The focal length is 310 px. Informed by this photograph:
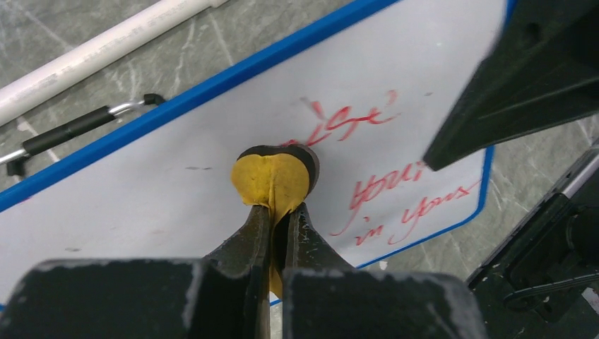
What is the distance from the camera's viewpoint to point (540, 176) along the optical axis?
341mm

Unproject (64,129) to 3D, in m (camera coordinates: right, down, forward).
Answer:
(-0.145, -0.026, 0.187)

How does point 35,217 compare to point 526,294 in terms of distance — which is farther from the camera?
point 526,294

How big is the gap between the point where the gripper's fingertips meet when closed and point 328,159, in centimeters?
3.1

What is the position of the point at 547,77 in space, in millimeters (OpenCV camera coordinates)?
(106, -40, 129)

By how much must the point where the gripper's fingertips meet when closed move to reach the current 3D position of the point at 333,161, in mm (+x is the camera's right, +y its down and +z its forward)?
(23, -22, 3)

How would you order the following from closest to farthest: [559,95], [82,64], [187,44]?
[559,95] < [82,64] < [187,44]

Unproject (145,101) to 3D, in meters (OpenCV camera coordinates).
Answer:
(-0.154, -0.070, 0.304)

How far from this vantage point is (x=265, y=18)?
334 mm

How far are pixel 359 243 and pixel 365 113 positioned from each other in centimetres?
11.8

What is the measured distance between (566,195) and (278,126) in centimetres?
37.6

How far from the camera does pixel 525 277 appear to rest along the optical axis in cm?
31.7

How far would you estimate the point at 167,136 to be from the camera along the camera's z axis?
0.116 metres

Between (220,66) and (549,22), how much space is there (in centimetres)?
28.3

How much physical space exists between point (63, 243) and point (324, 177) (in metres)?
0.128

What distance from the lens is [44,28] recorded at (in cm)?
31.1

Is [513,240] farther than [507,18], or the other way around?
[513,240]

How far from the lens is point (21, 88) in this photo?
0.273 metres

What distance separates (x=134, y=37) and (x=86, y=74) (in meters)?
0.059

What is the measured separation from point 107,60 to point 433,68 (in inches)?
11.91

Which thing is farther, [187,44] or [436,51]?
[187,44]

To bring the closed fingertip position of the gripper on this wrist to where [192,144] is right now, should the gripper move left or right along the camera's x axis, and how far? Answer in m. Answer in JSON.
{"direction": "left", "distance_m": 0.037}

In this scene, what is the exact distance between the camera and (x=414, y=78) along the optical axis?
0.130 m

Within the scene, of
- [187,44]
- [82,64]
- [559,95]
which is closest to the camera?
[559,95]

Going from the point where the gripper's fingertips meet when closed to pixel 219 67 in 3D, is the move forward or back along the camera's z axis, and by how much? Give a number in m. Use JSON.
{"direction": "forward", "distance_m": 0.173}

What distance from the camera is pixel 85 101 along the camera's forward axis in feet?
1.002

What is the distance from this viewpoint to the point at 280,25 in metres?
0.335
